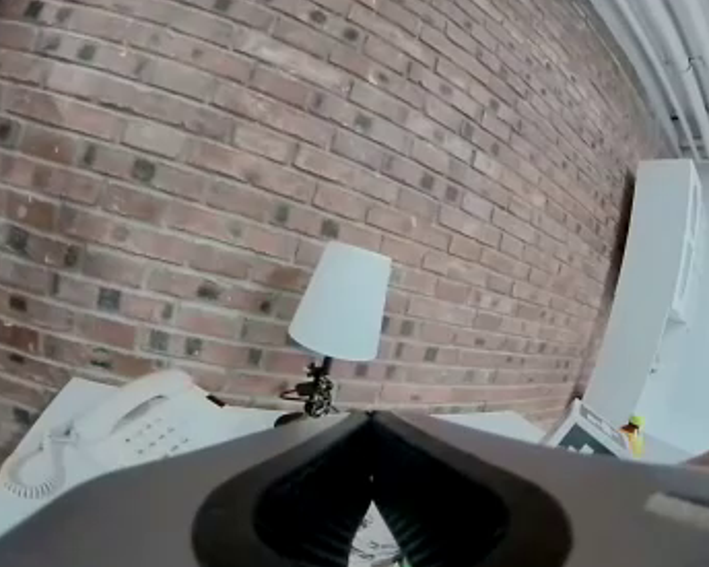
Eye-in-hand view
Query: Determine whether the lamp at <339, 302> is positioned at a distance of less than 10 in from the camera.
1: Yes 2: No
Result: 2
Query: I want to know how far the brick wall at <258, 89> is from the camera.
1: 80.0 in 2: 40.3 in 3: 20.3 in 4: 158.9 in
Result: 3
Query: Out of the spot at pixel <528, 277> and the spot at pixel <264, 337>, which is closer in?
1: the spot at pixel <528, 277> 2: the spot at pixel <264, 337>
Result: 2
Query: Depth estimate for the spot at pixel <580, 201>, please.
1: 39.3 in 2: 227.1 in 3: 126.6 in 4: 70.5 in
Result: 1
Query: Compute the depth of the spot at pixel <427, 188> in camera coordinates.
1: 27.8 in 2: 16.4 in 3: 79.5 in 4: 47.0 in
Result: 1
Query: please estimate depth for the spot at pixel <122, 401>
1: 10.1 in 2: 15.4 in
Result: 2
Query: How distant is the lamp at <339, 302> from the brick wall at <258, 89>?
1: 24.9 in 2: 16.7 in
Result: 2
